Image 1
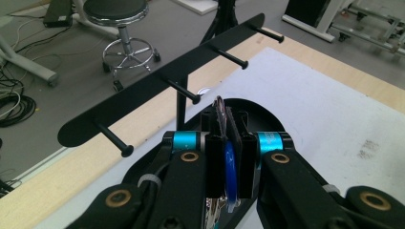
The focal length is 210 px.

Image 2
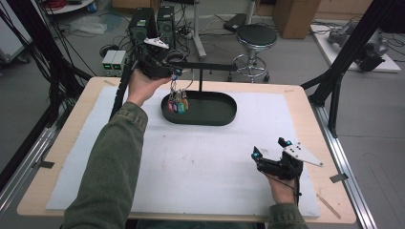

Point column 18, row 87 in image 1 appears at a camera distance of 1.24m.
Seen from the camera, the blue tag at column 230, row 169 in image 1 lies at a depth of 0.08m.
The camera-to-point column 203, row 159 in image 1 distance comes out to 0.07m.
